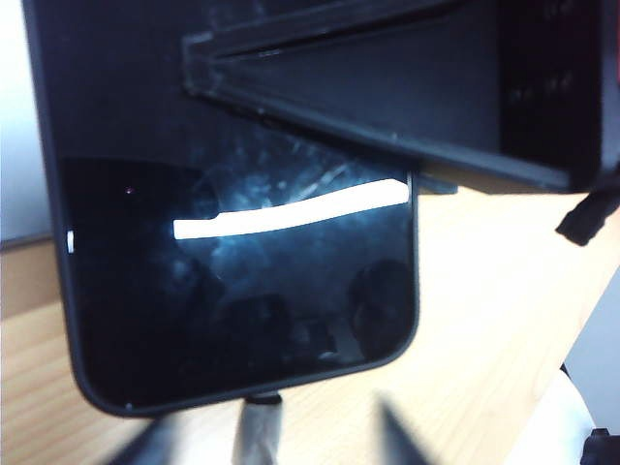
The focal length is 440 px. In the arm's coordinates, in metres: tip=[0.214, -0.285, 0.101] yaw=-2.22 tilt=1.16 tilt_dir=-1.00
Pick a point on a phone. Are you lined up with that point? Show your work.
Phone: pixel (237, 259)
Where the gripper would land if it went straight down: (266, 411)
Error right in the picture ~ -0.018 m
Error up in the picture ~ 0.028 m
Picture right, in the arm's axes = (cos(yaw), sin(yaw)) = (cos(-2.22), sin(-2.22)) = (-0.605, -0.797)
Picture up, in the arm's axes = (-sin(yaw), cos(yaw)) = (0.797, -0.605)
Move = error right * picture right + error up * picture up = -0.018 * (-0.605, -0.797) + 0.028 * (0.797, -0.605) = (0.033, -0.003) m
Goal = tip + move = (0.214, -0.285) + (0.033, -0.003) = (0.247, -0.288) m
Length of the move = sqrt(0.033**2 + (-0.003)**2) = 0.033 m
Lined up (within 0.02 m)? 0.033 >= 0.02, so no
